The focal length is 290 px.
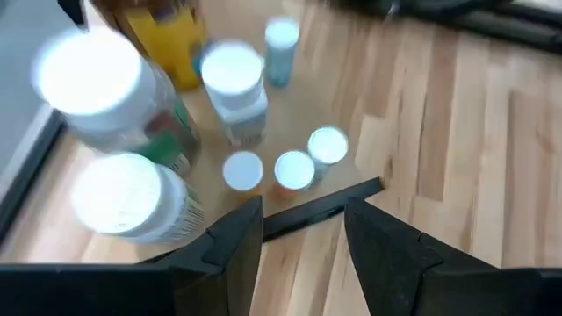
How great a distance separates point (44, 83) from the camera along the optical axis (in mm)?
131

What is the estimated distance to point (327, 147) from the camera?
0.614 ft

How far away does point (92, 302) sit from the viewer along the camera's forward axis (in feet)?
0.115

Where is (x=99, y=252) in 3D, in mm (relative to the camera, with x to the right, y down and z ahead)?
(-229, 115, 352)

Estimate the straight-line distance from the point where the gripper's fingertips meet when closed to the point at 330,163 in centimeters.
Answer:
8.0

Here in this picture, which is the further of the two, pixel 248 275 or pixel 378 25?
pixel 378 25

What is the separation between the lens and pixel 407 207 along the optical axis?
0.390 meters

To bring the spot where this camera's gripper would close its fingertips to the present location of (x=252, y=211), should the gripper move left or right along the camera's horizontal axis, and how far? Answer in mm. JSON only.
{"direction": "left", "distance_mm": 19}

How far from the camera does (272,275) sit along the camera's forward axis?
0.356 metres

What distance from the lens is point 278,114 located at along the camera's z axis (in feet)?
0.844

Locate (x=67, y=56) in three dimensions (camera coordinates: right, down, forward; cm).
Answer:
(-10.3, -5.0, 13.5)

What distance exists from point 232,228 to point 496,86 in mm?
534

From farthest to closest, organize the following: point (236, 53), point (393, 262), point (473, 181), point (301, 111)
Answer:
point (473, 181)
point (301, 111)
point (236, 53)
point (393, 262)

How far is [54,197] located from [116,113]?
31.8 centimetres

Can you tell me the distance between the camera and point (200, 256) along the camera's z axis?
6.1 cm

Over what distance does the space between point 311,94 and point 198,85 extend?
10.3cm

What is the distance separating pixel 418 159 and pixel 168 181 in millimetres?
362

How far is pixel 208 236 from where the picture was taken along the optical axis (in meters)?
0.070

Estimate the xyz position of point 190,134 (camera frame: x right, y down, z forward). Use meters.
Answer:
(-0.071, -0.020, 0.218)

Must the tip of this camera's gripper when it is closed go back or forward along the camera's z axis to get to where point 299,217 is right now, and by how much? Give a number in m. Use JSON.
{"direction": "forward", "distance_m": 0.097}

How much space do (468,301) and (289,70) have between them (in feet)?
0.737

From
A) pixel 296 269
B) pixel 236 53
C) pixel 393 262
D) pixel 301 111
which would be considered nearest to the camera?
pixel 393 262

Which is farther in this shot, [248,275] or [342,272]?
[342,272]

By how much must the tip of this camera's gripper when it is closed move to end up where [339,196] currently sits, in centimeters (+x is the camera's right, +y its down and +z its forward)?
(3.2, 0.7, 10.1)

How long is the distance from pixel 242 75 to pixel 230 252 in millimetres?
131

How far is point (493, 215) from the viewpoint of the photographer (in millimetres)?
394

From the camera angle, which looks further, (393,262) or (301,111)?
(301,111)
